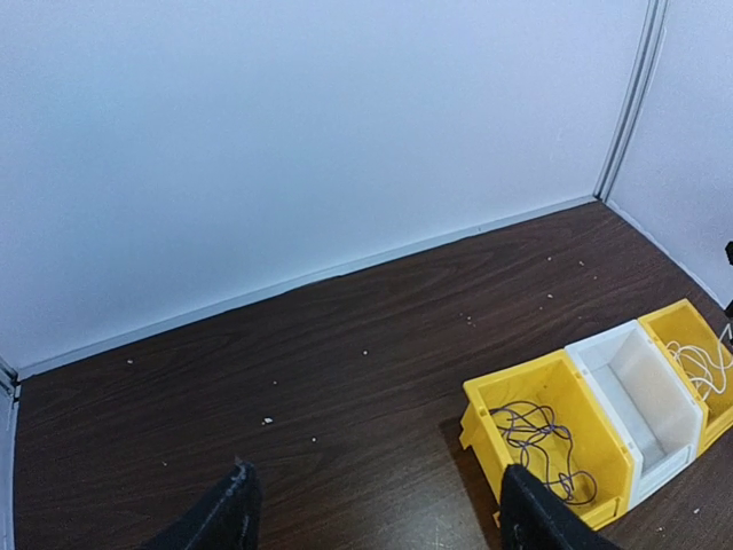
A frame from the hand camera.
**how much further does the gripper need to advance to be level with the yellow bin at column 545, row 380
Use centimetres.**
23.8 centimetres

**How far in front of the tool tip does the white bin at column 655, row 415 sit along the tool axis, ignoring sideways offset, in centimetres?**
20.1 centimetres

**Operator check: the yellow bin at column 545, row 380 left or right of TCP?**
Right

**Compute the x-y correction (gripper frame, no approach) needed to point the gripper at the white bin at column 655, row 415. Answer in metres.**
0.325 metres to the right / 0.197 metres down

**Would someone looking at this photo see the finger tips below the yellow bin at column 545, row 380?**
Yes

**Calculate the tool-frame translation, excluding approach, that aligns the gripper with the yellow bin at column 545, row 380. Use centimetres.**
17.6 centimetres to the right / 15.8 centimetres down

